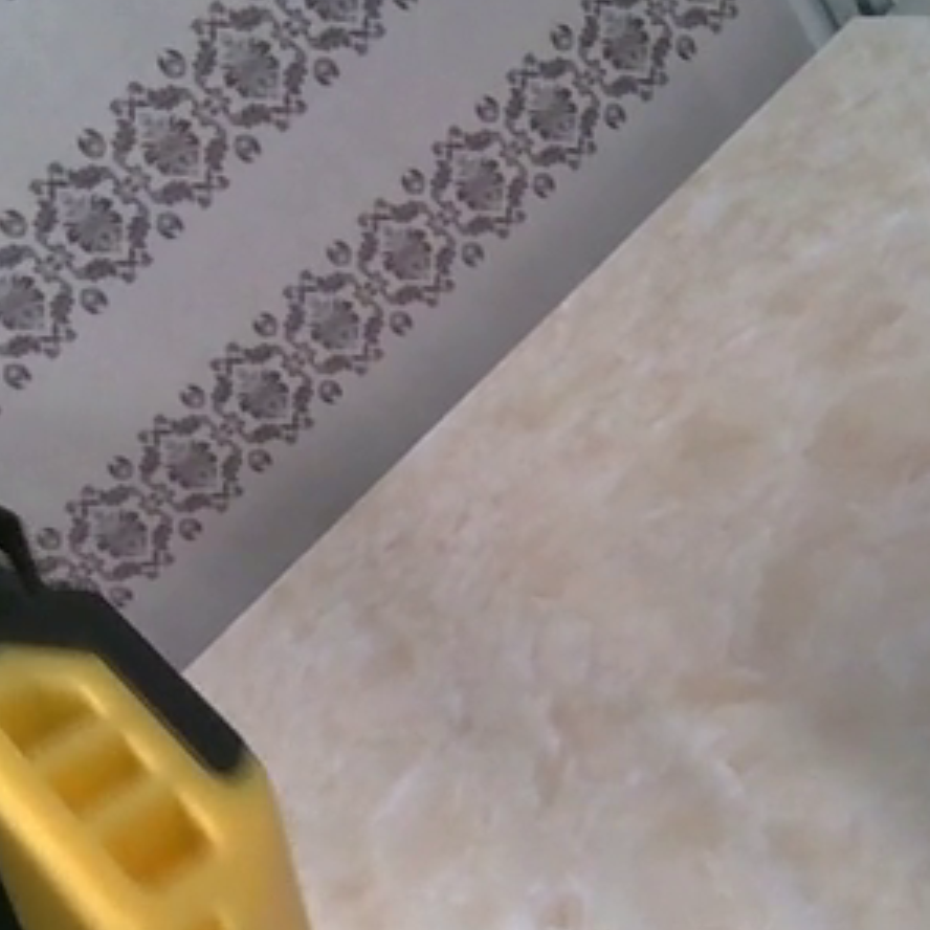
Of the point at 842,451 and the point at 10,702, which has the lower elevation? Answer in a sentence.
It's the point at 842,451.
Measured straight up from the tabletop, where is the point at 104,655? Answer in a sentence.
Its height is 24.4 cm.
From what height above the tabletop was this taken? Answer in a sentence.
It's 30.0 cm up.
